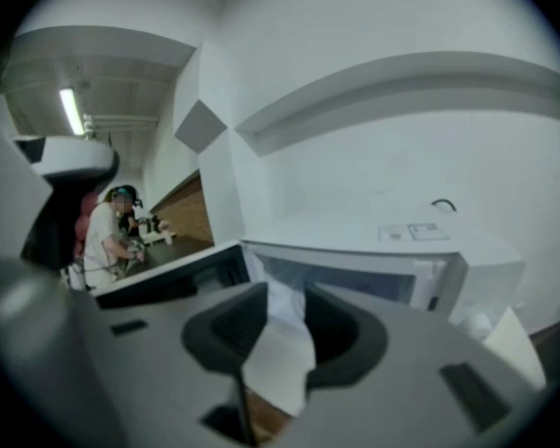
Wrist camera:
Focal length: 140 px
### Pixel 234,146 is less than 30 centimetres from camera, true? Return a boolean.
False

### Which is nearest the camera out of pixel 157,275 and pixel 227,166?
Pixel 157,275 sits closer.

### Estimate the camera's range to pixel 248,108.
Close to 54.0 centimetres.

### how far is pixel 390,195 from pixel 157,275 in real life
It comes to 69.6 centimetres.

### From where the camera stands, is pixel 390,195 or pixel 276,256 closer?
Pixel 276,256 is closer to the camera.

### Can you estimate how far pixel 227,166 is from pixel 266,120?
It comes to 30.9 centimetres.

